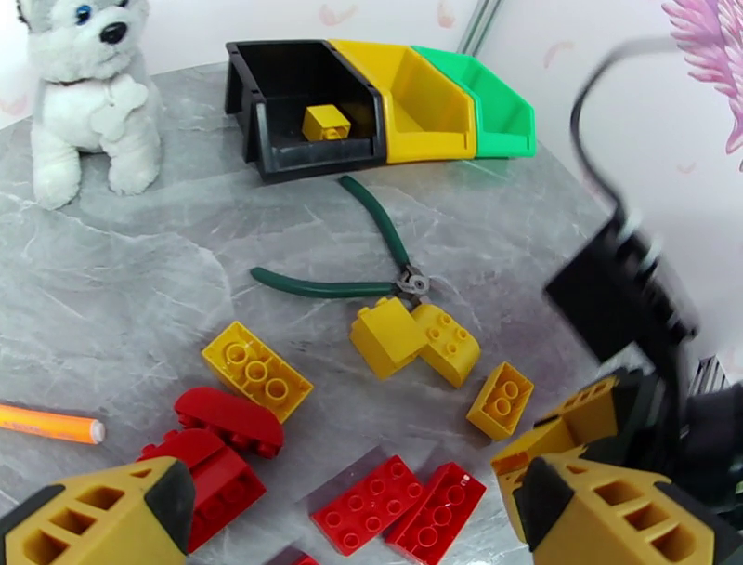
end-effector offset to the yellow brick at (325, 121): left: 35 mm / up: 68 mm / forward: 332 mm
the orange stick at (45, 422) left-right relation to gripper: left
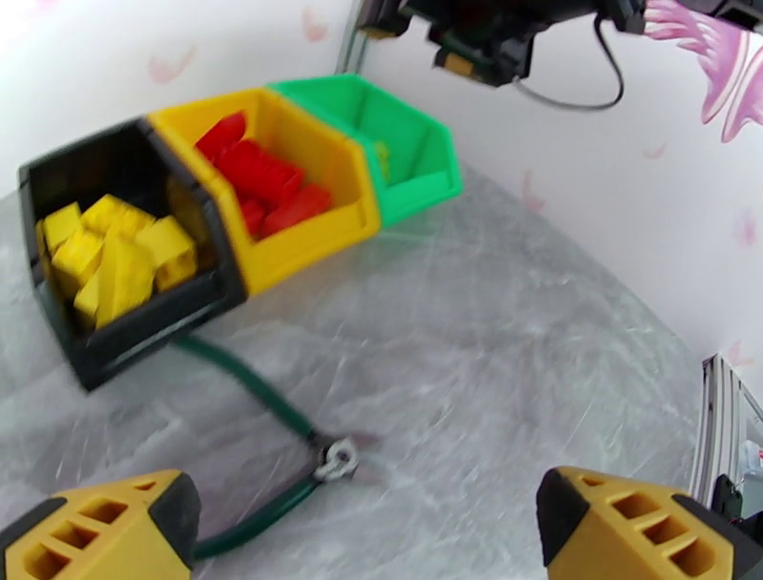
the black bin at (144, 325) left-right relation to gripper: left
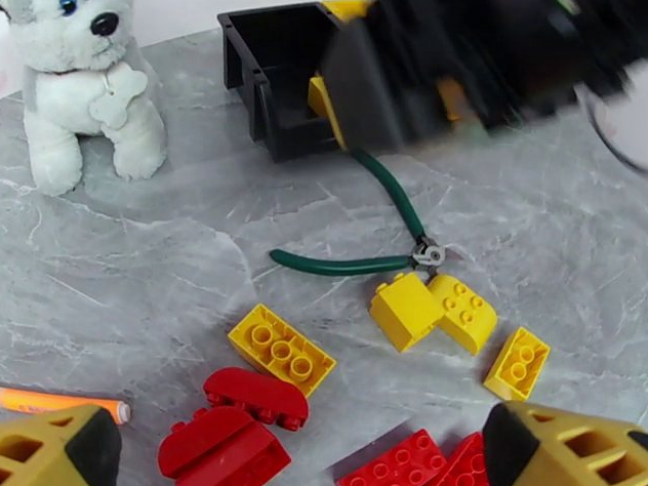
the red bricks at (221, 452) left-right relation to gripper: left
